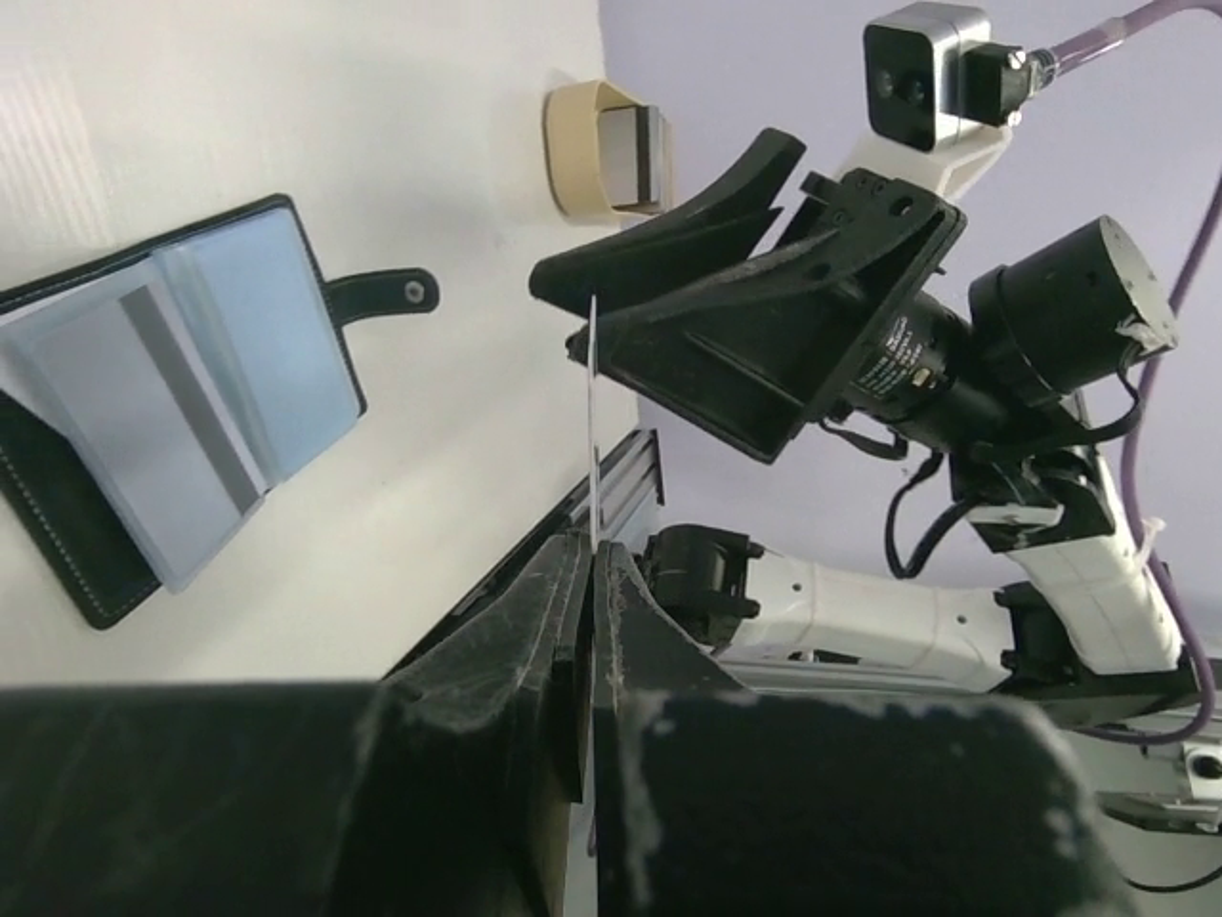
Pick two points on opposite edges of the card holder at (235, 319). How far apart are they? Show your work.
Real size ≈ 10.1 cm
Opposite edges: (87, 263), (288, 479)
Apparent size = √((288 - 87)² + (479 - 263)²) = 295 px
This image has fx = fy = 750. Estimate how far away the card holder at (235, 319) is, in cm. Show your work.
Distance from the camera = focal length · real size / apparent size = 750 · 10.1 / 295 = 25.7 cm
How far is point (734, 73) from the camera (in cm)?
71.4
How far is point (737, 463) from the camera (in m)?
0.858
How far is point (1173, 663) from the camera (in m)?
0.450
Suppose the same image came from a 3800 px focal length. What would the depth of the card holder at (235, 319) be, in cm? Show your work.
Distance from the camera = focal length · real size / apparent size = 3800 · 10.1 / 295 = 130.1 cm
